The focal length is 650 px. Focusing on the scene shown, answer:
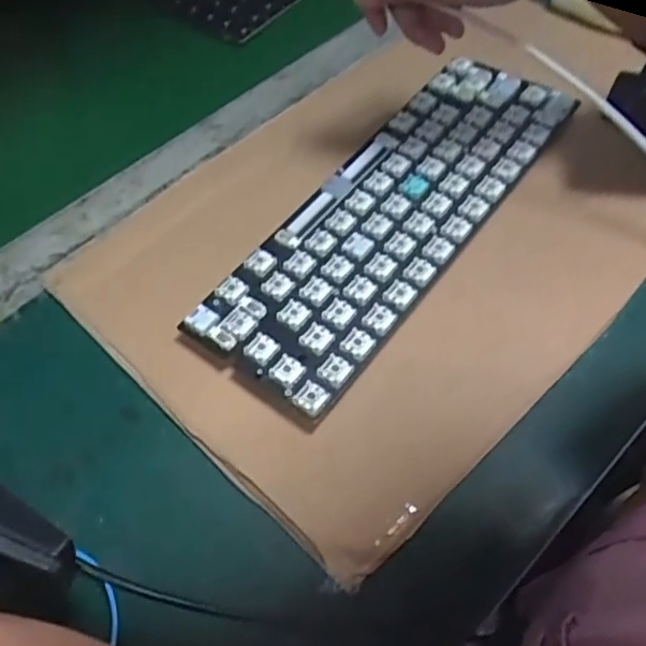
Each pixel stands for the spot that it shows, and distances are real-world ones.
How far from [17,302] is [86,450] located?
0.108 m

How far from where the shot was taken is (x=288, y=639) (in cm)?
27.4

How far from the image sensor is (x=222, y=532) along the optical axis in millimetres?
301

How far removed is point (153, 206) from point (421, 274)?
0.574ft

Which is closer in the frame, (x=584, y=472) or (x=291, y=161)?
(x=584, y=472)

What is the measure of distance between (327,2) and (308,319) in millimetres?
363

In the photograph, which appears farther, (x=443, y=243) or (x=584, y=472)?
(x=443, y=243)

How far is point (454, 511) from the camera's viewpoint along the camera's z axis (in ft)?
0.980

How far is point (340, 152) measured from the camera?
44.1 centimetres

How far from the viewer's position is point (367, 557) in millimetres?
288

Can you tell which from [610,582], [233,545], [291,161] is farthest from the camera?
[291,161]

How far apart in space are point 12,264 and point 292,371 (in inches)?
7.73

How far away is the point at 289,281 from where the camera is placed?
35.5 centimetres

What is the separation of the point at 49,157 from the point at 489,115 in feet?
1.858

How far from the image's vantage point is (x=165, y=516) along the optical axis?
308 millimetres

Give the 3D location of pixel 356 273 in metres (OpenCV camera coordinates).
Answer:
(0.018, -0.027, 0.356)

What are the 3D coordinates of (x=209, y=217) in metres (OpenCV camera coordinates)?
(-0.071, -0.066, 0.408)

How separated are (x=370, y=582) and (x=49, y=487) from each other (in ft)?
0.524

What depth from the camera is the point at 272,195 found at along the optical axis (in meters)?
0.426

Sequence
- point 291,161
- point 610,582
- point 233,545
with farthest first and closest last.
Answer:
point 291,161 → point 233,545 → point 610,582

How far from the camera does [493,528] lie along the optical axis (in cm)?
29.6

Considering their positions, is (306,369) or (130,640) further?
(306,369)

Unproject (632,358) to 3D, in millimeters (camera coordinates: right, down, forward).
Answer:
(160, 19, 336)
